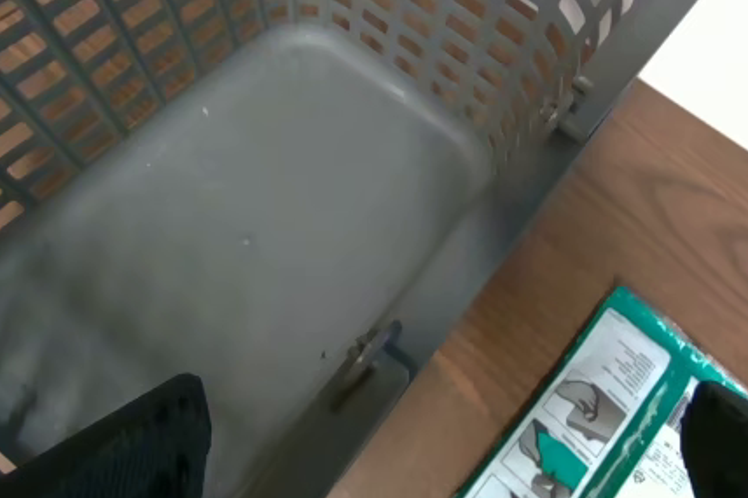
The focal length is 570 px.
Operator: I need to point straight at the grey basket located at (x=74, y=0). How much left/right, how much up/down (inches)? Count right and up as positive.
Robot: -8.3, 1.5
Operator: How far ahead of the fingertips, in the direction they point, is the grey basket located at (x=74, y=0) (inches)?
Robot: 10.4
